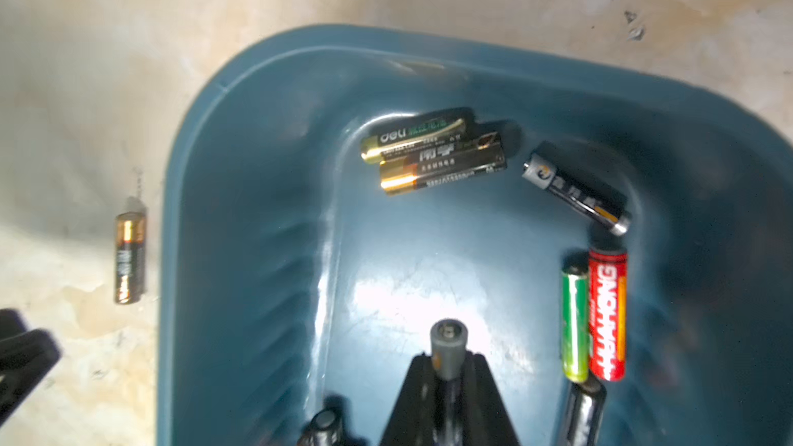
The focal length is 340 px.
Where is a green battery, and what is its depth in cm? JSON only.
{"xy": [575, 321], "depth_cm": 13.5}
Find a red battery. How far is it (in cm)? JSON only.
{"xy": [607, 314], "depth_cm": 13.0}
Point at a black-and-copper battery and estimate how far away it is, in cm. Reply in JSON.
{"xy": [578, 437], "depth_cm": 14.4}
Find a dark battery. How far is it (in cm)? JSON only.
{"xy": [575, 194], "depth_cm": 12.7}
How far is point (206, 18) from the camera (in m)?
0.149
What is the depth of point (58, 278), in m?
0.185
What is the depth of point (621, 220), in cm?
12.6
